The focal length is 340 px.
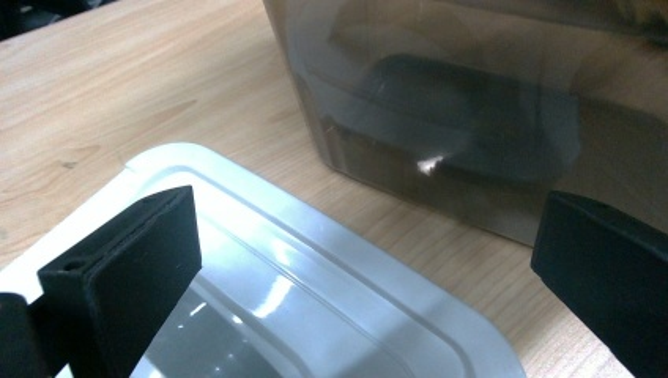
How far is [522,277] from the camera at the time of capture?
6.40 inches

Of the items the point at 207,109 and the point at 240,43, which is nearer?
the point at 207,109

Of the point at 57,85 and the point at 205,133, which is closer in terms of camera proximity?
the point at 205,133

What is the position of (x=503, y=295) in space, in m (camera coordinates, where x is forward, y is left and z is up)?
(0.159, -0.079, -0.050)

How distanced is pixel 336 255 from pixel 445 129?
0.257 feet

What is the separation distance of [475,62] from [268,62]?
0.652ft

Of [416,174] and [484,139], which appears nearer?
[484,139]

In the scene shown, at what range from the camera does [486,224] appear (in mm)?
171

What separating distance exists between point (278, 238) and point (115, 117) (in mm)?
167

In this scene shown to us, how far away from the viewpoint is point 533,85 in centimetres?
10.5

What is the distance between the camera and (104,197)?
0.203m

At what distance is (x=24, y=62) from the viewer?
11.74 inches

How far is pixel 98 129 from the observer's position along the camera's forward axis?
244mm

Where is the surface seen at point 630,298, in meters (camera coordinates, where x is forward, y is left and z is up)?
(0.065, -0.057, -0.021)

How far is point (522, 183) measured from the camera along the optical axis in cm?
13.8

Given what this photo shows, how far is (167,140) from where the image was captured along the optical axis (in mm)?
232

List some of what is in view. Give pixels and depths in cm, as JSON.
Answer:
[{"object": "container wall", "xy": [473, 101], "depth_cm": 12.0}, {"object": "lid", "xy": [315, 260], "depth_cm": 17.4}]

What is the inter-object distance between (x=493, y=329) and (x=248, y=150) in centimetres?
16.9
